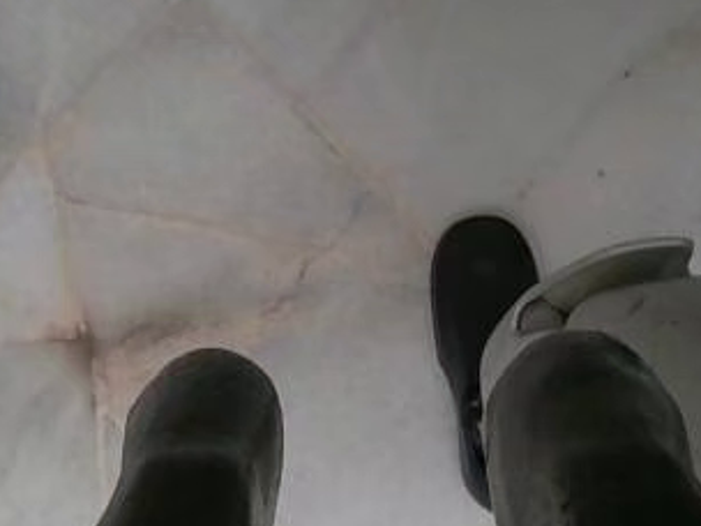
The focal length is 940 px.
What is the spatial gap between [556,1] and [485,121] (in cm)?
7.9

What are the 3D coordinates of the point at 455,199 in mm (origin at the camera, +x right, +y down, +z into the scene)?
(63, -37, 576)

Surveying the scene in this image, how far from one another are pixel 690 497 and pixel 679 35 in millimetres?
542

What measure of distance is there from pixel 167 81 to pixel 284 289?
14.6 cm

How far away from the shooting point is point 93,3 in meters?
0.586

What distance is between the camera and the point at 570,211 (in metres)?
0.573

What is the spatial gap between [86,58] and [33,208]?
99 millimetres

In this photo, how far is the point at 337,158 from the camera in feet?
1.903

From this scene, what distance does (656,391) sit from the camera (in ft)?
0.293

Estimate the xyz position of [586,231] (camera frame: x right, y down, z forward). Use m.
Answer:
(0.141, -0.018, 0.572)

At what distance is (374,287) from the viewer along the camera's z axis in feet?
1.907

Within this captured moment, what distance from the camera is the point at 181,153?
586mm

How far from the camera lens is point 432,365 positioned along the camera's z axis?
58.0cm

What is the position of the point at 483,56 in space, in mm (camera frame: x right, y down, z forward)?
(78, -121, 573)

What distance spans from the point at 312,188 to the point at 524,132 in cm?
13.1

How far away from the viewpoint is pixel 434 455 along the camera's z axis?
0.581 metres

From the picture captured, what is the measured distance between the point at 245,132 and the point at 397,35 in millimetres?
107

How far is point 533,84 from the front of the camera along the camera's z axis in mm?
572
